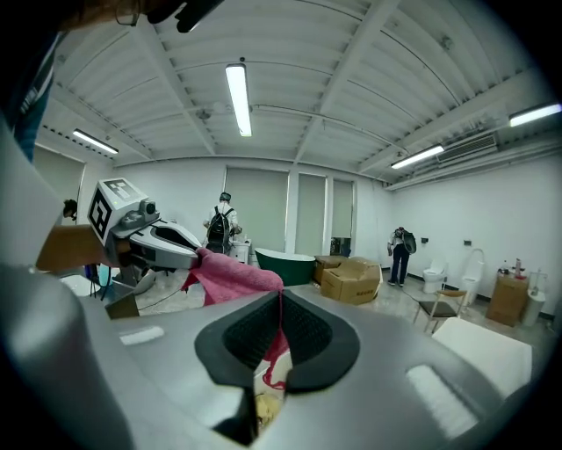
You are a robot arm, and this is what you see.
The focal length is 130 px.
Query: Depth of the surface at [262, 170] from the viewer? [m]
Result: 3.22 metres.
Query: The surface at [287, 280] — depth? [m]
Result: 2.49 metres.
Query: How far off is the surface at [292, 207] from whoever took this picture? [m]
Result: 3.18 metres.
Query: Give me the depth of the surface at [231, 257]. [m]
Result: 2.47 metres.
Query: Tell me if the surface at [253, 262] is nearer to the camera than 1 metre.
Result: Nope.
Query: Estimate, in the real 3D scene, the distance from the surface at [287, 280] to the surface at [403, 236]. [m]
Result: 2.70 metres.
